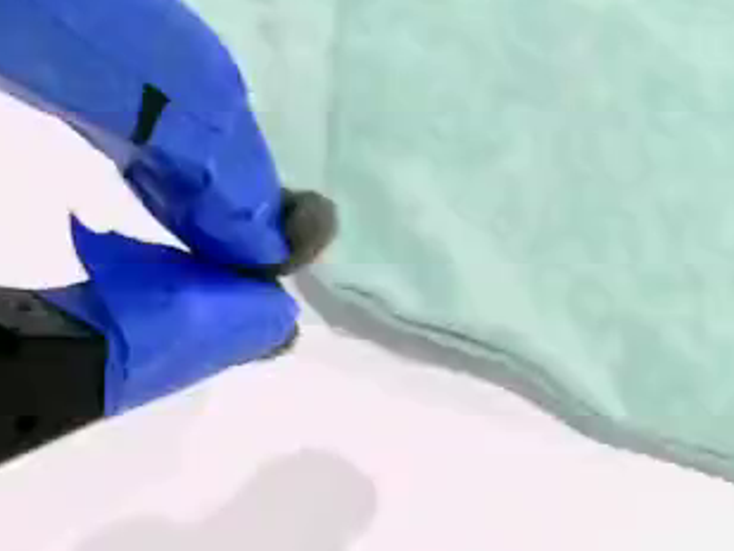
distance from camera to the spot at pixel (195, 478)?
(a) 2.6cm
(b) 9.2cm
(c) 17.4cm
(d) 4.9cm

c

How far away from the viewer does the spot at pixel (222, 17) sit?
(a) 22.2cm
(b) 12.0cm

a

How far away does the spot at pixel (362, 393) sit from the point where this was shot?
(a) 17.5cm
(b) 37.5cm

a

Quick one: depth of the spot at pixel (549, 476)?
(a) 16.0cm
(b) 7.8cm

a

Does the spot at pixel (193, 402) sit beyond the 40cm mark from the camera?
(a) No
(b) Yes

a

